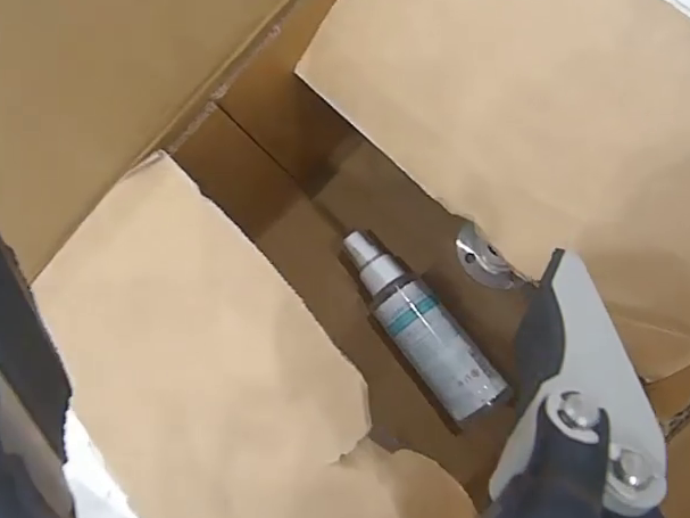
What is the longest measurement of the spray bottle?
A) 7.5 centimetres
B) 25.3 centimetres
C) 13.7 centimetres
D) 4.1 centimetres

C) 13.7 centimetres

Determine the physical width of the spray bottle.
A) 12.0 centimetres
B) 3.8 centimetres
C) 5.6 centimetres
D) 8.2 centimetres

B) 3.8 centimetres

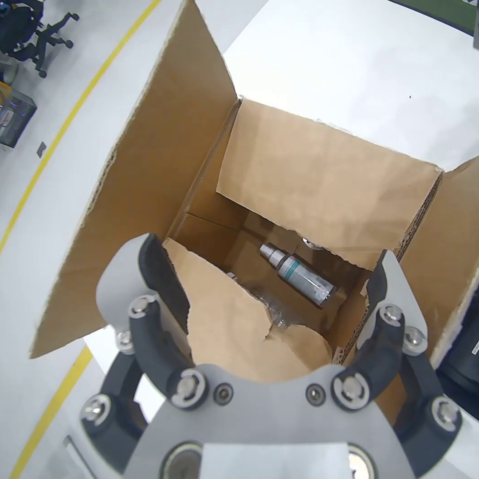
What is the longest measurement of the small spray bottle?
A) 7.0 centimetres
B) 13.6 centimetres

B) 13.6 centimetres

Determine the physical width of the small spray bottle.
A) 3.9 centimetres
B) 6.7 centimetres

A) 3.9 centimetres

